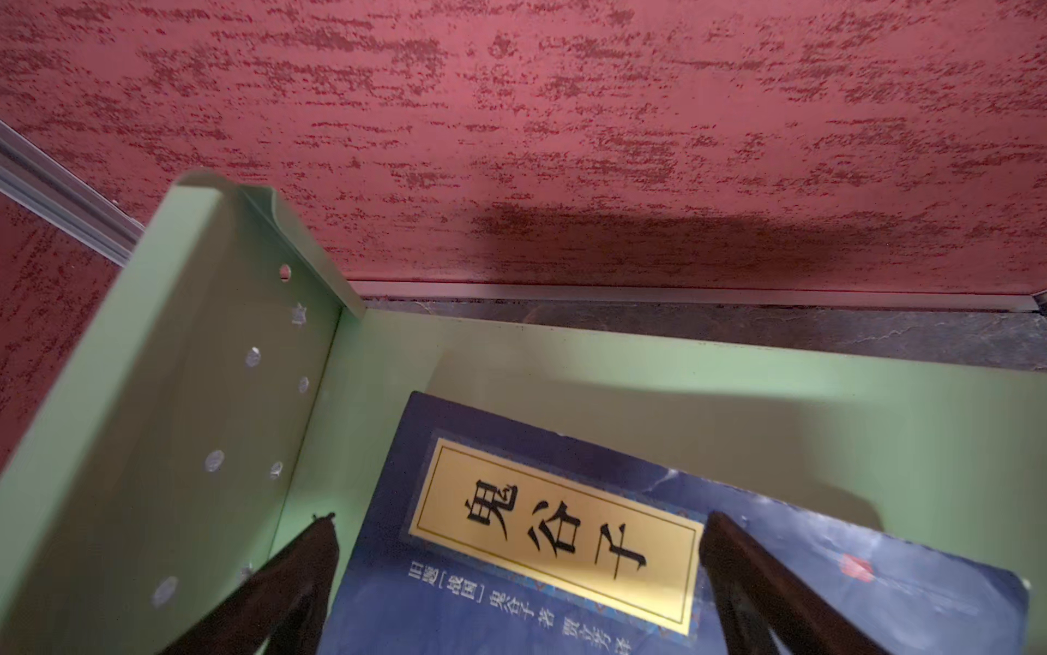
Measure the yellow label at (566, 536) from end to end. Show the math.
Actual size ≈ 8.8 cm
Opposite edges: (422, 488), (695, 579)
Size in pixels = √((695 − 422)² + (579 − 488)²) = 288 px
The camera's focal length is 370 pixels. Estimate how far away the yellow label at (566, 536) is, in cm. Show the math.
Distance = focal length × actual size ÷ size in pixels = 370 × 8.8 ÷ 288 = 11.3 cm
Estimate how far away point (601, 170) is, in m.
0.333
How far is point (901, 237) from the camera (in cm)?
41.0
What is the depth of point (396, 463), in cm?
12.5
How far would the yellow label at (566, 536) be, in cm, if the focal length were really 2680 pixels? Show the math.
Distance = focal length × actual size ÷ size in pixels = 2680 × 8.8 ÷ 288 = 81.9 cm
